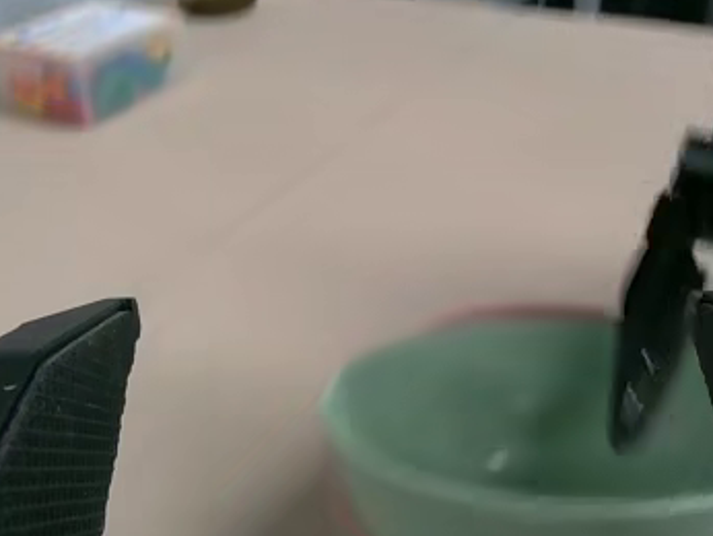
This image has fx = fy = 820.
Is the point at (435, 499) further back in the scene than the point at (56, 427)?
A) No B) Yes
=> B
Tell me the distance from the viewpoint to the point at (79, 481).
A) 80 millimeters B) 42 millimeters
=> A
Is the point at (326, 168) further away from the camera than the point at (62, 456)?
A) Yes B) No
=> A
